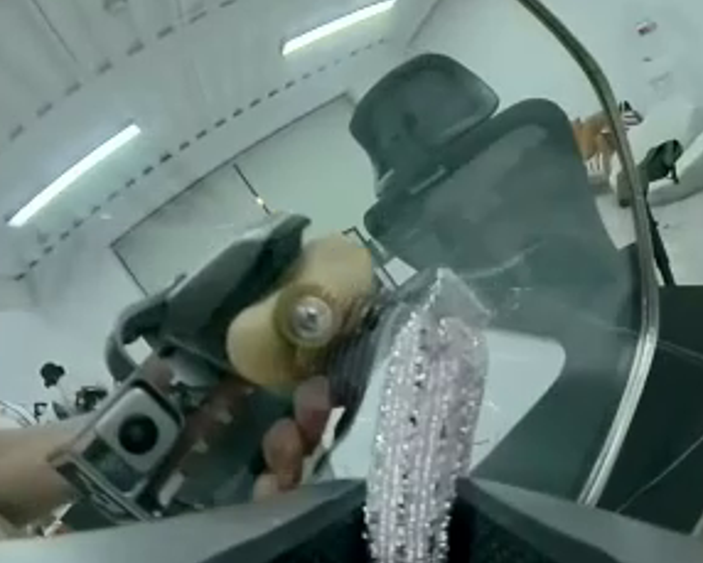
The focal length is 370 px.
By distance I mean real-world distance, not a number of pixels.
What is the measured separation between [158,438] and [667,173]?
2.830m

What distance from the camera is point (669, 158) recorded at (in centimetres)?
186.2

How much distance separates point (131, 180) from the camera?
408.9cm

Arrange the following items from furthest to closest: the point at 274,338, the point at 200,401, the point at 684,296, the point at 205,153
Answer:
the point at 205,153 → the point at 684,296 → the point at 200,401 → the point at 274,338

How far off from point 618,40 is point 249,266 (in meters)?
3.702

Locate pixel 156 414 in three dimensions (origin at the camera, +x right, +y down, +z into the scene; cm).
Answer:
(-8.8, 5.7, 15.5)

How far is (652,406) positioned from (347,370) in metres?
0.235

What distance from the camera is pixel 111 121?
2.864m

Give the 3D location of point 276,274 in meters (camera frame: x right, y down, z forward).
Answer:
(-0.029, -0.003, 0.144)

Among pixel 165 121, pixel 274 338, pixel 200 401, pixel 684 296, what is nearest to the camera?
pixel 274 338

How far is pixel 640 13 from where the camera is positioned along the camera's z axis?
2020 mm

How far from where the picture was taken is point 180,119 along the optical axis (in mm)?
3643

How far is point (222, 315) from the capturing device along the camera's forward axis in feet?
0.491

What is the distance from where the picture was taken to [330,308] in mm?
134

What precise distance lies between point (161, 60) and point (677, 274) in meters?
3.666

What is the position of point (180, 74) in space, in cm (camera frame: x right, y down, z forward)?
(-151.2, -175.5, 294.8)

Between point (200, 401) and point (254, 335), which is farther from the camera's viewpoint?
point (200, 401)

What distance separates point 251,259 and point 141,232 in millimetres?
4828

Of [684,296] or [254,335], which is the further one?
[684,296]

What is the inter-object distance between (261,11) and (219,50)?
498mm

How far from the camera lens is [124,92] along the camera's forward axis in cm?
263.7

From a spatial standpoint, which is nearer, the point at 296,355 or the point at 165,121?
the point at 296,355

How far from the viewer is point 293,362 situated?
13.7 cm
